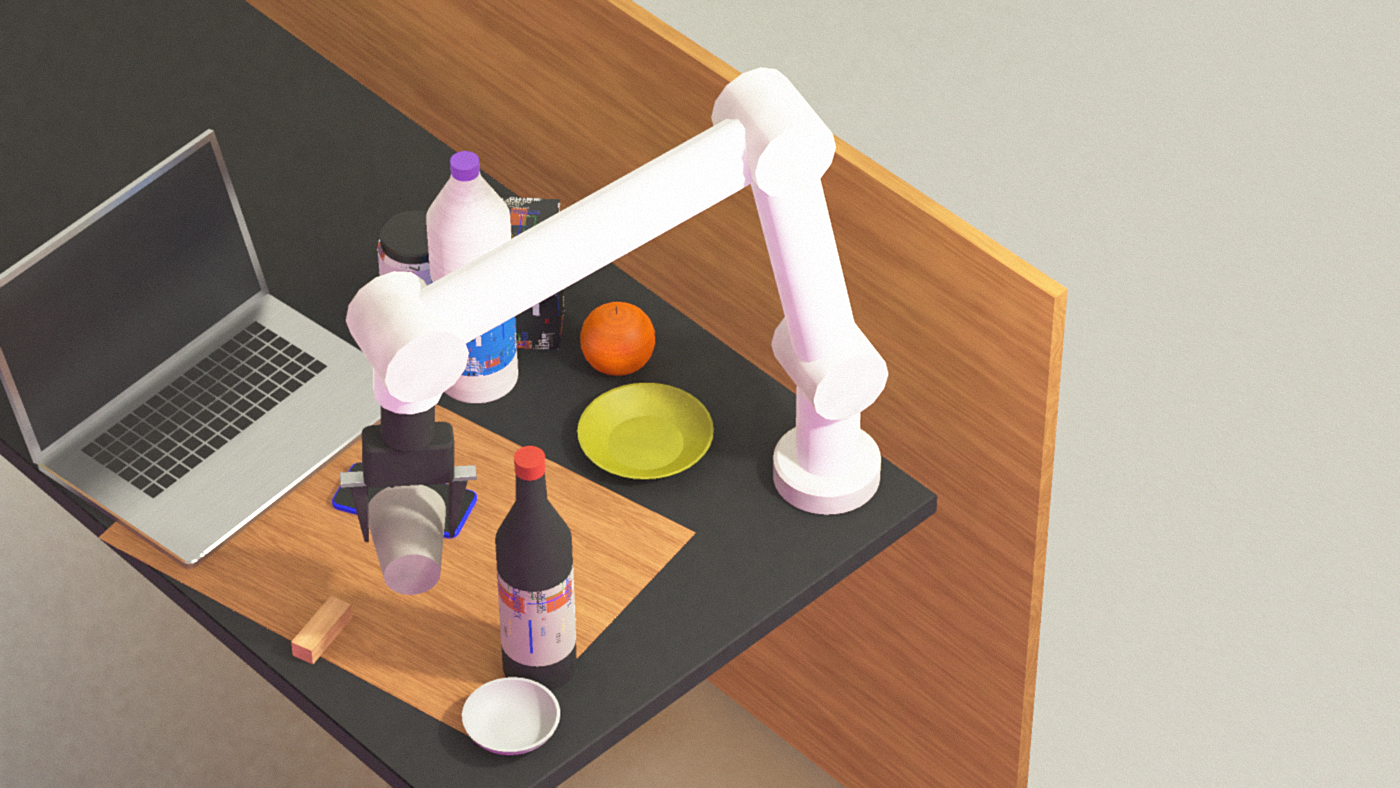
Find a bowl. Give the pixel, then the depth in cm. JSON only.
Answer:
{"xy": [511, 715], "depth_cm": 403.0}

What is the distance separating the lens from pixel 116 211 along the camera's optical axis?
427.7 centimetres

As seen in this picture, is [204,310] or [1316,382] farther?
[1316,382]

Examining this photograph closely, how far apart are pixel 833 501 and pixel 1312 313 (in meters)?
1.651

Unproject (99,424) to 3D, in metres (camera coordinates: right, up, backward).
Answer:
(-0.647, -0.033, -4.318)

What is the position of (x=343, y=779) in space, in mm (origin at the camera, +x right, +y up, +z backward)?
(-452, -488, -5077)

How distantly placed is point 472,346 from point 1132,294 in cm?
165.7

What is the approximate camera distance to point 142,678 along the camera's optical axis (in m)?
5.200

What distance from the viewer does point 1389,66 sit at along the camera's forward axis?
6.067 meters

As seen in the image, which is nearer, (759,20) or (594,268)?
(594,268)

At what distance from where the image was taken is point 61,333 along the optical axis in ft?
13.975

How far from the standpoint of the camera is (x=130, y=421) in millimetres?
4319

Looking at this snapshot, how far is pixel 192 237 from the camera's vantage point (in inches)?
171.78

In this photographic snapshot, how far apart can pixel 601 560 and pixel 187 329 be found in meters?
0.557

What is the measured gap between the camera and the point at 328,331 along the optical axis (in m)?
4.420

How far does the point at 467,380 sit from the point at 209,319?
30.5cm

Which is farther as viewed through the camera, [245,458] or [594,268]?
[245,458]

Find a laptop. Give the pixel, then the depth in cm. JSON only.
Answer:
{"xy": [173, 364], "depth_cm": 438.3}

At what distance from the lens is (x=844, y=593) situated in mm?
4822
